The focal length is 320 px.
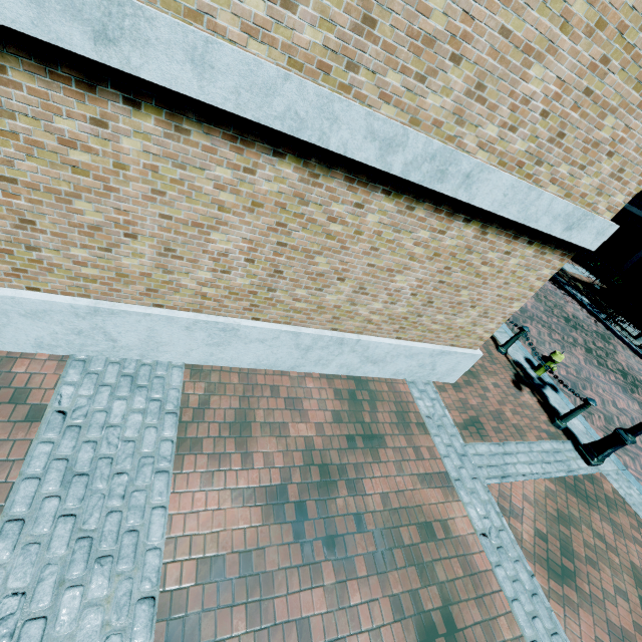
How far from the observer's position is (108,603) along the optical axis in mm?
2549

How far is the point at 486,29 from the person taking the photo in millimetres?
2533

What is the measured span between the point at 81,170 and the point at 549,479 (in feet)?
24.9

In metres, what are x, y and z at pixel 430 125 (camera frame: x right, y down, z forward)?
(1.01, -1.80, 2.96)

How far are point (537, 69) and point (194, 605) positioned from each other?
5501 mm

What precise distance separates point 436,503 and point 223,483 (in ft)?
9.30

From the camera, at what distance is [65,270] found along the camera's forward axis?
3.22m

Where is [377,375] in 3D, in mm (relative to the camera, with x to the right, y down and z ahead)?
(990, 955, 5609)

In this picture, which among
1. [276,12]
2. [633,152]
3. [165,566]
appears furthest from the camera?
[633,152]

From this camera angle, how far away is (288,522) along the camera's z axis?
3.48 m

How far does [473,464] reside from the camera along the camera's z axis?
5008 mm

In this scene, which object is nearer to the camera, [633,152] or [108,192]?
[108,192]

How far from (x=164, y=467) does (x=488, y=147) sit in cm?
467

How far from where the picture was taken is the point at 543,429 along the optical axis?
6.39 meters

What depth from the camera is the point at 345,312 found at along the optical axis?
176 inches

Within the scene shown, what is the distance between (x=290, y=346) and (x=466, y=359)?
335cm

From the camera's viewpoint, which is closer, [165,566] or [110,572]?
[110,572]

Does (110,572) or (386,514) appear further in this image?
(386,514)

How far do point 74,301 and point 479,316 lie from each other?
547 centimetres

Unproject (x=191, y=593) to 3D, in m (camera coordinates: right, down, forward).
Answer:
(-1.13, 2.36, 2.79)

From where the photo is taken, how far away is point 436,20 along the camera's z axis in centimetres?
243

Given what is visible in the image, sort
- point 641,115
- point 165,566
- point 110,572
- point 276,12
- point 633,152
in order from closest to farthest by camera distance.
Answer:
point 276,12 < point 110,572 < point 165,566 < point 641,115 < point 633,152

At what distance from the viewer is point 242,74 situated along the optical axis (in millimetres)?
2342
